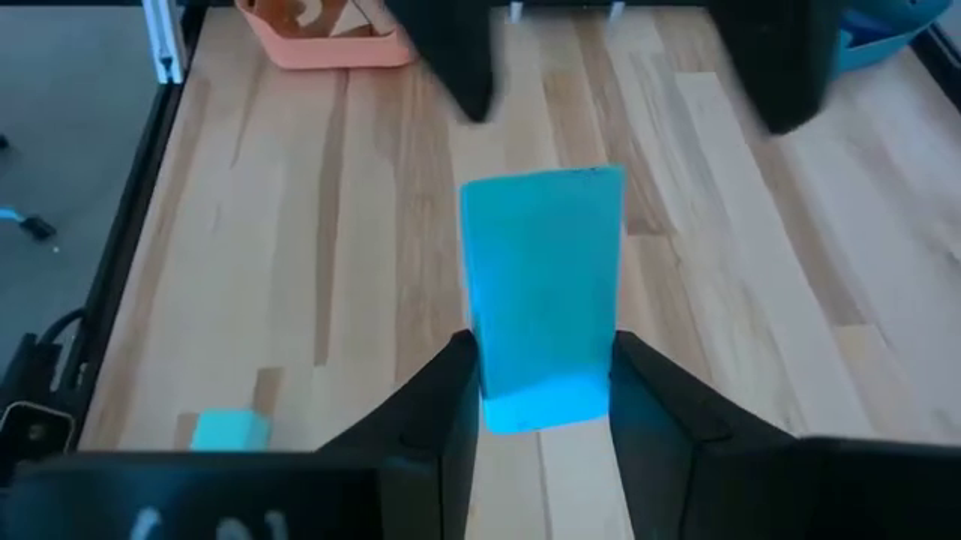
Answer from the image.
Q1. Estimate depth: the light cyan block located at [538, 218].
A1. about 0.088m

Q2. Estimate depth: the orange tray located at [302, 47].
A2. about 0.423m

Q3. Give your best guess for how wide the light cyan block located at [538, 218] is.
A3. about 0.028m

